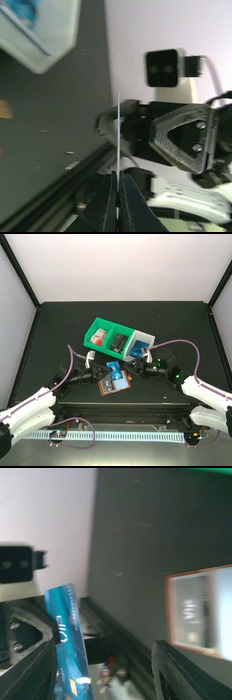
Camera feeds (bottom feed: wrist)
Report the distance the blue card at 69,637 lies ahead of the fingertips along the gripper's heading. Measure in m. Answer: 0.034
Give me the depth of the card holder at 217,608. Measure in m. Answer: 0.211
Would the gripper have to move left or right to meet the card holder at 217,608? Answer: right
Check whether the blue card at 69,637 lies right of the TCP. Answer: nope
